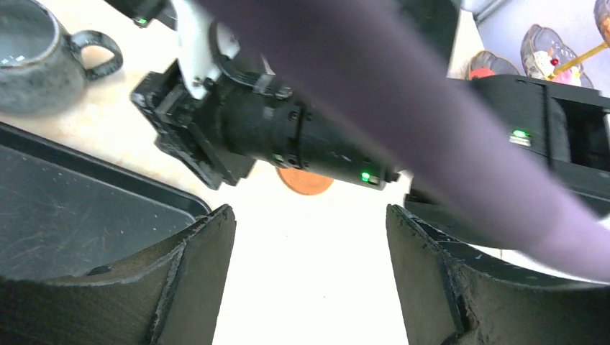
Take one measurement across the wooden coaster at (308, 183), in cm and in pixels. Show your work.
Actual size ~ 6.7 cm
Edges: (280, 176), (326, 189)
Size in pixels = sqrt((326 - 280)**2 + (189 - 176)**2) = 48 px
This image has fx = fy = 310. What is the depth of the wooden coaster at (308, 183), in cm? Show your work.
Depth = focal length * actual size / size in pixels = 310 * 6.7 / 48 = 43.3 cm
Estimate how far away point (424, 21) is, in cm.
10.0
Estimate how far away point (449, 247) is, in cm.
9.3
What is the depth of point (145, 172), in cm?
33.9
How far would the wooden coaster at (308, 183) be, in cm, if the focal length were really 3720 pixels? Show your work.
Depth = focal length * actual size / size in pixels = 3720 * 6.7 / 48 = 519.2 cm
